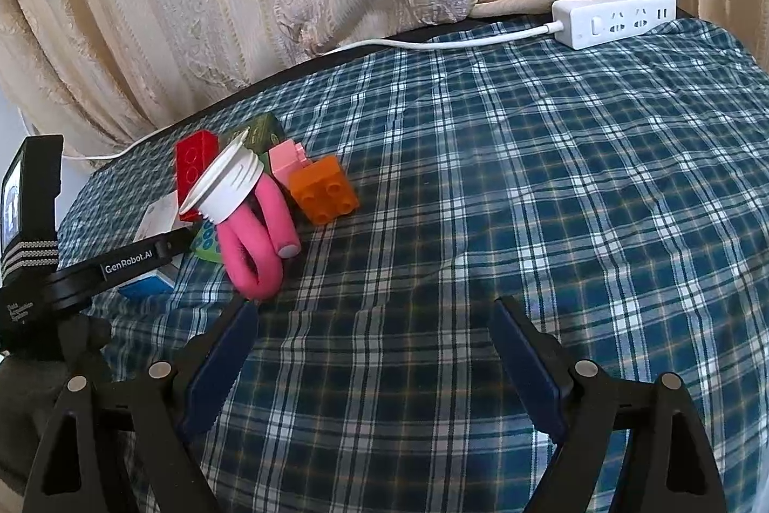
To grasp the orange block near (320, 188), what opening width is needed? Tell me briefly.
Just about 30mm.
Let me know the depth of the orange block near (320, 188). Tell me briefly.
Somewhere near 187mm.
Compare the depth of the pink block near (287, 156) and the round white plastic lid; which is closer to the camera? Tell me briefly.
Should be the round white plastic lid.
